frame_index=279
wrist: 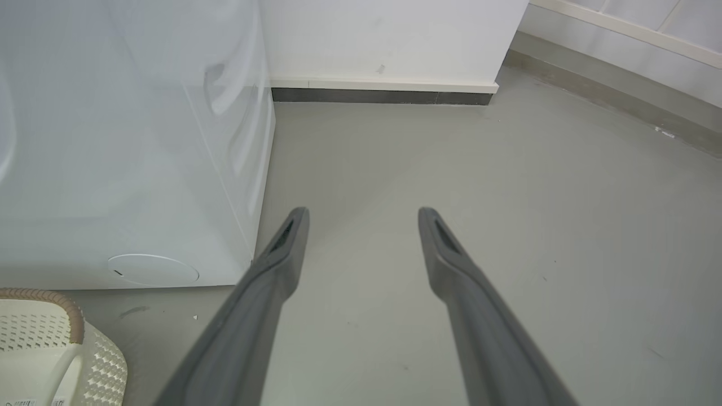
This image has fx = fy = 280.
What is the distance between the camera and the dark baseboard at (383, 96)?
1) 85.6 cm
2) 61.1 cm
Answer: 1
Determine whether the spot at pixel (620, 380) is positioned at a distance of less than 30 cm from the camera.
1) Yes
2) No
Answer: 2
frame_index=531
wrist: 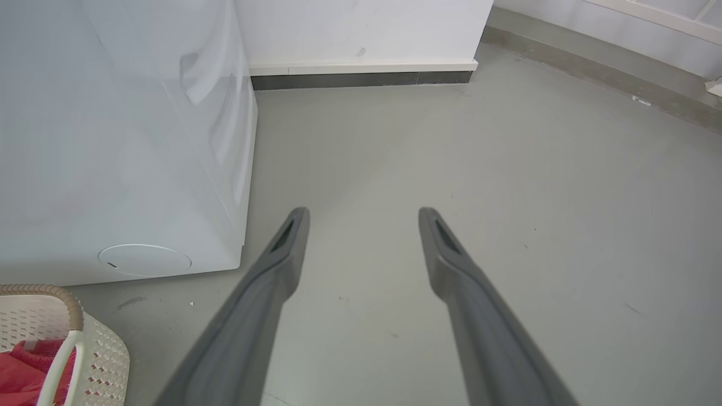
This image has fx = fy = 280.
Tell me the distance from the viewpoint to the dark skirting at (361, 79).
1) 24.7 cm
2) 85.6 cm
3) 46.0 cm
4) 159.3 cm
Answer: 2
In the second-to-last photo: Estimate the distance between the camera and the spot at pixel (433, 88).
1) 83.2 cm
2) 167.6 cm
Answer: 1
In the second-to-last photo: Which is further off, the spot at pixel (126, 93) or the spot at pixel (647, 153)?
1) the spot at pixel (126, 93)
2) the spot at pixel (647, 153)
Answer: 2
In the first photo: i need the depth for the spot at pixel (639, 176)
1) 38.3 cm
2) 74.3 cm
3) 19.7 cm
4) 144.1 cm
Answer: 2
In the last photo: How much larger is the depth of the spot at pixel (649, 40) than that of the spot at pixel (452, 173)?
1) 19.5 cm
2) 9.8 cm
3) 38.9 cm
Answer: 3
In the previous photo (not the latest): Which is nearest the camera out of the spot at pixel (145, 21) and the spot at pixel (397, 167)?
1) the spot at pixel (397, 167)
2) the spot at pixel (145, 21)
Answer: 2
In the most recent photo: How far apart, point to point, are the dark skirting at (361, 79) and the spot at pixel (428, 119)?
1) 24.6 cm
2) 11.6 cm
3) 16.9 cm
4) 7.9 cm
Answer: 1
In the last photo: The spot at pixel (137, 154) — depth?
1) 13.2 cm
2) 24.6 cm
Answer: 2
